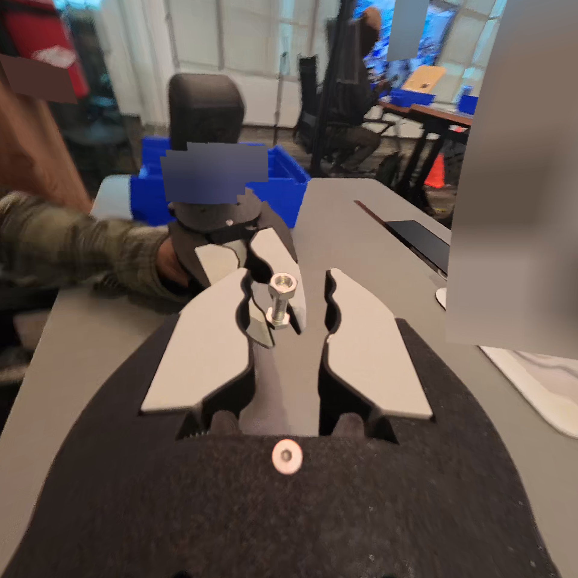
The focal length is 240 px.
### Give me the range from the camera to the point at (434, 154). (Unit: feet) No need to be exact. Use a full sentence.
Looking through the camera, the point at (434, 154) is about 7 feet away.

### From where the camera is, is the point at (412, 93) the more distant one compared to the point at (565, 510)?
yes

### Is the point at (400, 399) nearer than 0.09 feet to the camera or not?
no

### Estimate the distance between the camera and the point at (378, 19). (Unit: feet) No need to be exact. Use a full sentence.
Looking through the camera, the point at (378, 19) is about 5 feet away.

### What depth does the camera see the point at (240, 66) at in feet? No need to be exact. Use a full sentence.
Relative to the camera, the point at (240, 66) sits at a depth of 13 feet.

